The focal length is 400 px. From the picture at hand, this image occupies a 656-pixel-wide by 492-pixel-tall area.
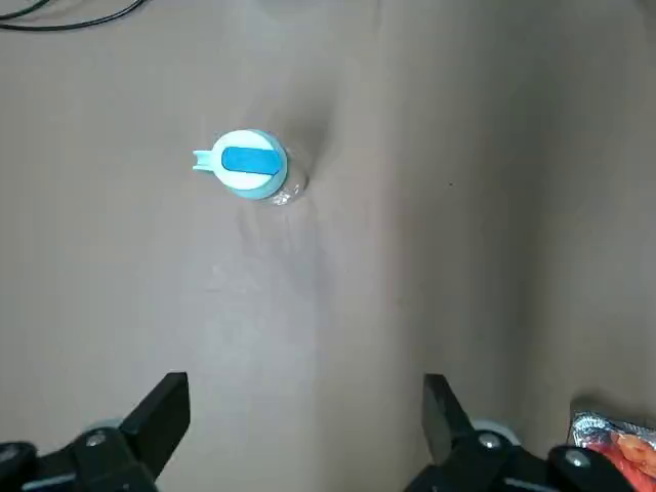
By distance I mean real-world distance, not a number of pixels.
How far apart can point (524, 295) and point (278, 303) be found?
1.147 ft

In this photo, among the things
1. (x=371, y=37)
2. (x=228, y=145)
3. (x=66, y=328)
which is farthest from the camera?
(x=66, y=328)

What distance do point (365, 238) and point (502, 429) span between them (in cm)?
34.7

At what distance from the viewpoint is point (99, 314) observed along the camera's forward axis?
574 mm

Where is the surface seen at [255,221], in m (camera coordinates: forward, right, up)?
(0.557, -0.103, 0.042)

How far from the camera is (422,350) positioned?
57.2 cm

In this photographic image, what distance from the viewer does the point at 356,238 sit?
55.7cm

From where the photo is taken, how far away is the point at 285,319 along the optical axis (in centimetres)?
57.1

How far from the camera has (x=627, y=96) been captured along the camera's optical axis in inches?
20.92

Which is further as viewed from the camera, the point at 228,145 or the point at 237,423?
the point at 237,423

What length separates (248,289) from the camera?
22.32 inches

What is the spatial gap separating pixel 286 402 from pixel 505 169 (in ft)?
1.49

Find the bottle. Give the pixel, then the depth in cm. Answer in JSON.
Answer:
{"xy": [246, 165], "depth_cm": 35.4}

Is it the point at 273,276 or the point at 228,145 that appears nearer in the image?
the point at 228,145

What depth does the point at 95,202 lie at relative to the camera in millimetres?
558

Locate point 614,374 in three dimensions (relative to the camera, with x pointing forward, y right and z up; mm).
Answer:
(571, 412, -178)

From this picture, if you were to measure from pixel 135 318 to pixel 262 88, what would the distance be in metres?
0.37

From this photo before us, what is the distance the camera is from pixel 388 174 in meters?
0.55
